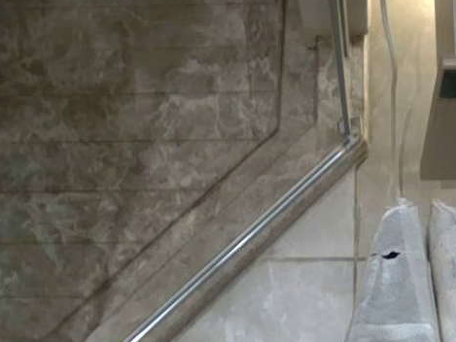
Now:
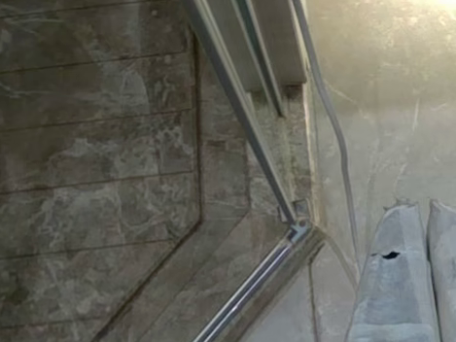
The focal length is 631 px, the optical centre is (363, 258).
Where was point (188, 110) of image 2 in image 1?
[275, 47]
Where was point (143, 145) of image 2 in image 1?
[239, 69]
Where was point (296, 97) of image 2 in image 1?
[358, 45]
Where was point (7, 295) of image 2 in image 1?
[129, 168]
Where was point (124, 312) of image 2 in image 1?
[215, 189]
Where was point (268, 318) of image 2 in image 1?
[321, 206]
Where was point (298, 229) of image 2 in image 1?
[351, 139]
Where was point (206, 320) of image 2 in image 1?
[277, 198]
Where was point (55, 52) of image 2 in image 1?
out of view
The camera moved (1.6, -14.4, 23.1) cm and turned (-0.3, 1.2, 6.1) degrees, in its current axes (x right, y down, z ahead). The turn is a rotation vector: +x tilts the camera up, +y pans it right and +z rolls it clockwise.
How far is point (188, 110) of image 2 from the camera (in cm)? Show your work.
Match in image 1: (275, 47)
Lens distortion: small
With the camera's turn undone = (275, 47) rotated by (0.3, -1.2, -6.1) degrees = (239, 54)
Disparity in y = 54 - 110 = -56 px
Pixels from centre = 54 - 258 = -204 px
Depth = (focal length * move down - pixels from centre * move ahead) / disparity = (631 * (-14.4) - (-204) * 23.1) / (-56) = (-9086.4 - (-4712.4)) / (-56) = -4374 / (-56) = 78.1 cm
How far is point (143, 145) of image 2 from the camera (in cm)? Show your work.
Match in image 1: (239, 69)
Lens distortion: small
With the camera's turn undone = (239, 69) rotated by (0.3, -1.2, -6.1) degrees = (205, 80)
Disparity in y = 80 - 145 = -65 px
Pixels from centre = 80 - 258 = -178 px
Depth = (focal length * move down - pixels from centre * move ahead) / disparity = (631 * (-14.4) - (-178) * 23.1) / (-65) = (-9086.4 - (-4111.8)) / (-65) = -4974.6 / (-65) = 76.5 cm
